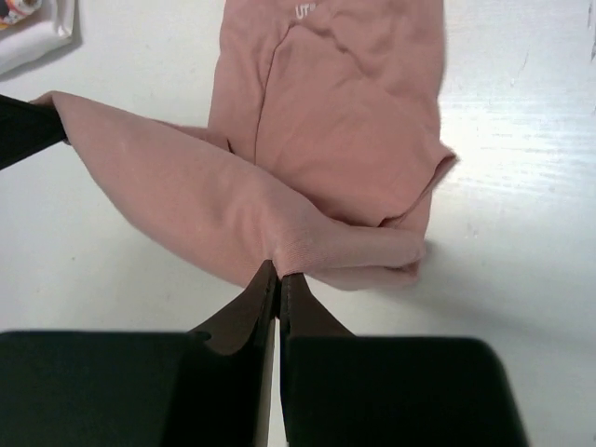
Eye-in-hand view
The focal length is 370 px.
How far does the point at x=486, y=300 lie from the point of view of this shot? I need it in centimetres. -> Looks like 27.1 centimetres.
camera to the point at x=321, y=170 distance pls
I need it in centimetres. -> I'd say 33.0 centimetres.
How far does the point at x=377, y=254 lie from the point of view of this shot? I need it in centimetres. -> 21.7 centimetres or so.
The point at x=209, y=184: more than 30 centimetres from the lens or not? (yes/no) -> No.
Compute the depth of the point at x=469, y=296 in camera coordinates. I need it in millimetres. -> Depth: 276 millimetres.
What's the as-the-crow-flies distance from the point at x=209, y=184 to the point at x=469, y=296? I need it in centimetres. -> They're about 20.8 centimetres apart.
